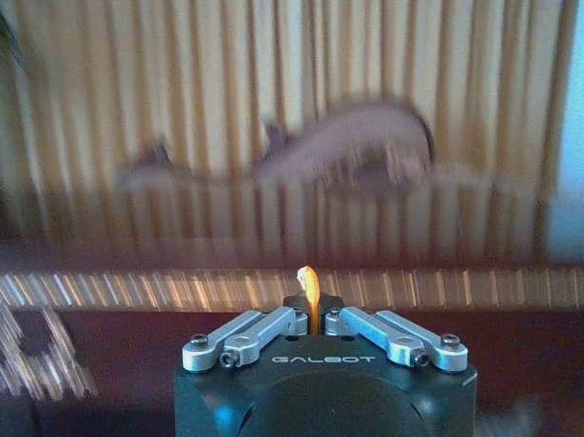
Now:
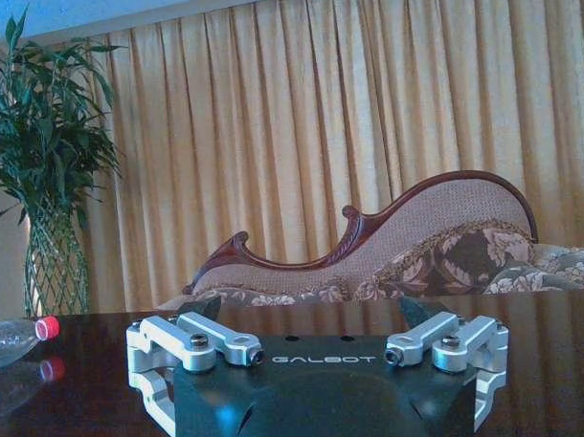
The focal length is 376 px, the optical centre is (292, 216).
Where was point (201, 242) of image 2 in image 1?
[120, 145]
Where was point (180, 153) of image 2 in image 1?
[95, 47]
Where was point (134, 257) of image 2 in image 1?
[44, 158]
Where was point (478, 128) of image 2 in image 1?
[401, 57]
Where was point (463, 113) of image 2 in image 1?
[390, 39]
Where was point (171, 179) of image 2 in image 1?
[86, 75]
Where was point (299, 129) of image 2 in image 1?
[227, 35]
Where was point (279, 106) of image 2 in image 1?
[207, 7]
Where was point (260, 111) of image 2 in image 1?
[187, 9]
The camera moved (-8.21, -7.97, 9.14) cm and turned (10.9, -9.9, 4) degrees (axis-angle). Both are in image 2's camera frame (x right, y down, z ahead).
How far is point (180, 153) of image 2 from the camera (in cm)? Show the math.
Match in image 1: (95, 47)
Lens distortion: small
Without the rotation = (95, 47) rotated by (-10.9, 9.9, -4) degrees = (173, 146)
Disparity in x = 173 - 180 = -7 px, too small to triangulate
Depth ≈ 254.0 cm
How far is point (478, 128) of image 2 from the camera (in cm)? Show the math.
Match in image 1: (401, 57)
Lens distortion: small
Without the rotation = (401, 57) rotated by (-10.9, 9.9, -4) degrees = (457, 120)
Disparity in x = 457 - 478 = -21 px
Pixels from centre = 457 - 292 = 165 px
Depth = (focal length × move right - pixels from centre × move ahead) / disparity = (376 × (-8.21) - 165 × 9.14) / (-21) = (-3086.96 - 1508.1) / (-21) = -4595.06 / (-21) = 218.8 cm
